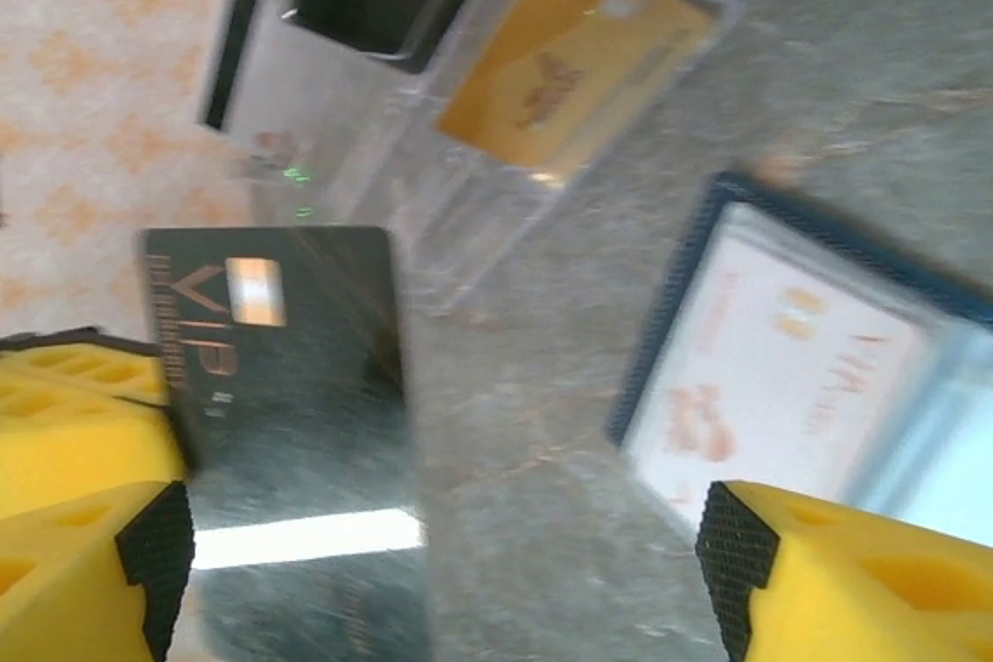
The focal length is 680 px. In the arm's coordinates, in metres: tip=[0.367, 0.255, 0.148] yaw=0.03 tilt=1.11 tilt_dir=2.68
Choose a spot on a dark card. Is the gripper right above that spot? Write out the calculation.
Dark card: pixel (274, 321)
Going straight down, the gripper lands at: (905, 408)
Offset right in the image ≈ -0.032 m
Offset up in the image ≈ 0.024 m
Image right, in the arm's axes = (cos(yaw), sin(yaw)) = (cos(0.03), sin(0.03)) = (1.000, 0.030)
Image up, in the arm's axes = (-sin(yaw), cos(yaw)) = (-0.030, 1.000)
Move = offset right × image right + offset up × image up = -0.032 × (1.000, 0.030) + 0.024 × (-0.030, 1.000) = (-0.033, 0.023) m
Target = tip + move = (0.367, 0.255) + (-0.033, 0.023) = (0.334, 0.278) m
Length of the move = √((-0.033)² + 0.023²) = 0.040 m
Lined up (within 0.02 m)? 0.040 ≥ 0.02, so no
